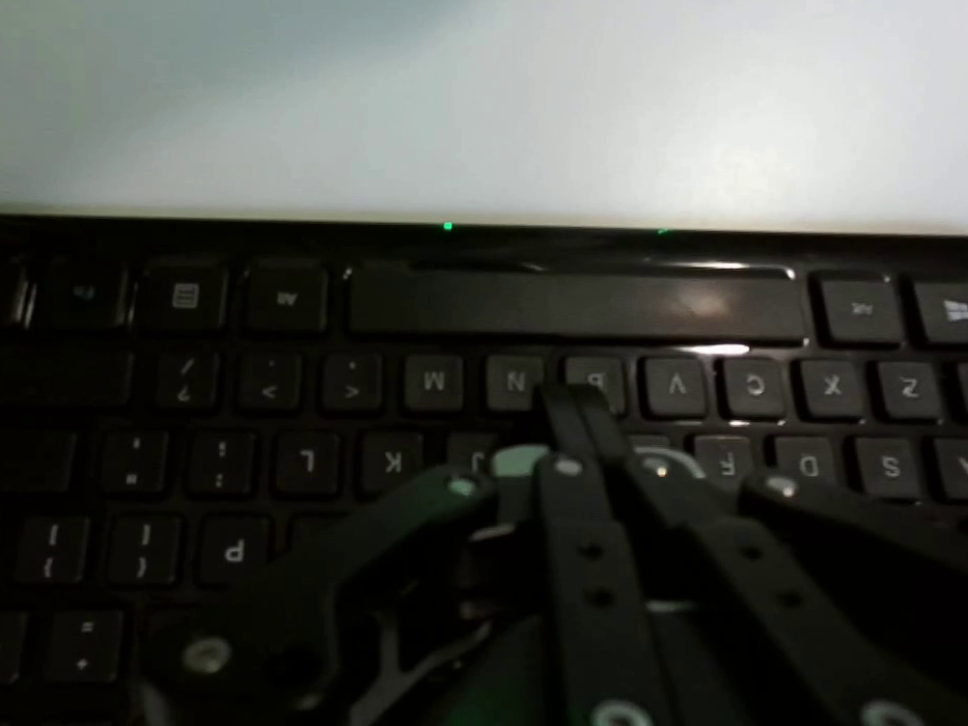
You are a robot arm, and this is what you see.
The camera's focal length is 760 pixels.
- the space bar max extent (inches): 4.4
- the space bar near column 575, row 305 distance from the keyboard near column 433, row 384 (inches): 1.6
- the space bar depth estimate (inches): 7.3
